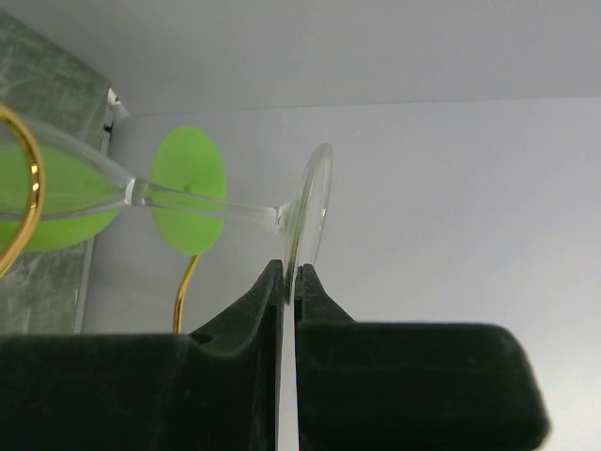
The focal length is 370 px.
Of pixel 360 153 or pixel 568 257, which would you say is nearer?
pixel 568 257

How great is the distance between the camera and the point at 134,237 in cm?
48.9

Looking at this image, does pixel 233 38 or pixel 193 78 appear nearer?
pixel 233 38

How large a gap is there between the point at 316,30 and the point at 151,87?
0.785ft

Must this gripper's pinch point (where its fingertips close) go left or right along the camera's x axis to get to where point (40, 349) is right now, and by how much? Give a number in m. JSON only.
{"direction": "left", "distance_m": 0.021}

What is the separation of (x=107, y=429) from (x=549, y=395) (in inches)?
16.60

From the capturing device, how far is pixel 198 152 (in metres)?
0.222

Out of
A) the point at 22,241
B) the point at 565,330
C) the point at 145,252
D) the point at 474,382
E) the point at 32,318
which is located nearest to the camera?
the point at 474,382

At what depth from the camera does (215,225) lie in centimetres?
23.7

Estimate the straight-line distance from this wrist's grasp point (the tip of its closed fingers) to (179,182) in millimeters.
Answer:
97

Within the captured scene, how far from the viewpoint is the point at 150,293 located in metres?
0.473

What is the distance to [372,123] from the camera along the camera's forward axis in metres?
0.425

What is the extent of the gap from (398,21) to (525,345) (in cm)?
32.0

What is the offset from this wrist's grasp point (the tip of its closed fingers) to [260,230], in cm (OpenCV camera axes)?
(-5.4, -0.7, 29.7)

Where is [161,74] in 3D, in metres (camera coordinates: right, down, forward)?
(-0.170, -0.172, 0.427)

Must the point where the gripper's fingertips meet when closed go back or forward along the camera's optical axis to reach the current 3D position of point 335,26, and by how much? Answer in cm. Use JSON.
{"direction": "forward", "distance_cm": 17.3}

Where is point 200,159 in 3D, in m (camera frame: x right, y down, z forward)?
(-0.065, -0.039, 0.224)

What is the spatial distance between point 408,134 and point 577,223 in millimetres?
188

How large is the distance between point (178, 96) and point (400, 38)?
0.926ft

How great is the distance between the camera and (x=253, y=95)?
0.443 meters

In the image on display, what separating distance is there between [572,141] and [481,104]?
0.095 metres

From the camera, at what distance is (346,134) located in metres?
0.432

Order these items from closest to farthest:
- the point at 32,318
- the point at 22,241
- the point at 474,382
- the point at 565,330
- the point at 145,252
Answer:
the point at 474,382 < the point at 22,241 < the point at 565,330 < the point at 32,318 < the point at 145,252

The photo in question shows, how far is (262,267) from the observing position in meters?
0.440

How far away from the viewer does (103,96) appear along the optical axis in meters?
0.463

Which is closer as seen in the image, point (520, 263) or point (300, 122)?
point (520, 263)

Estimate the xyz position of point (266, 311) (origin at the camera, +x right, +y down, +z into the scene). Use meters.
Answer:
(-0.010, 0.022, 0.091)
